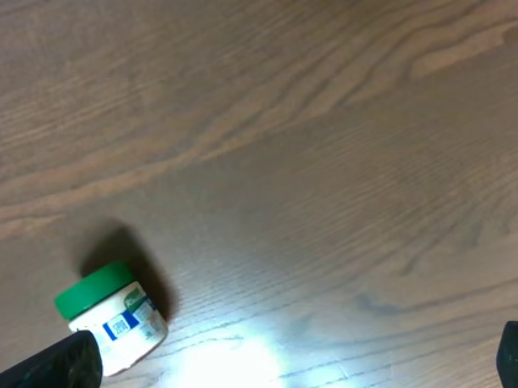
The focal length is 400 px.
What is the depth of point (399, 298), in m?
0.402
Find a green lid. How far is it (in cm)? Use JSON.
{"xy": [112, 277], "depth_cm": 34.1}
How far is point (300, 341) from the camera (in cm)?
40.1
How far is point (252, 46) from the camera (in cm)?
38.0
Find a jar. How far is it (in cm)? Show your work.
Position in the image: (106, 305)
Opposite edges: (84, 279), (141, 356)
Apparent size = sqrt((141 - 84)^2 + (356 - 279)^2) = 96 px
True size: about 8.1 cm
Distance from the camera = focal length * true size / apparent size = 400 * 8.1 / 96 = 33.8 cm
